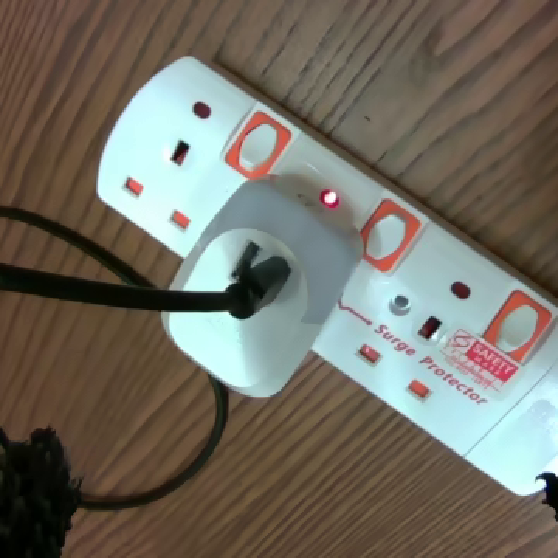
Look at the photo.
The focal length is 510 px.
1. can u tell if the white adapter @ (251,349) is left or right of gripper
left
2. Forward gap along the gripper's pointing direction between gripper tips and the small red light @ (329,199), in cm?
9.7 centimeters
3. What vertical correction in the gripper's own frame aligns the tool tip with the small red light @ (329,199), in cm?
up: 2.3 centimeters
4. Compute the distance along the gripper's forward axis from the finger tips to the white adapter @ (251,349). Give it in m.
0.061 meters
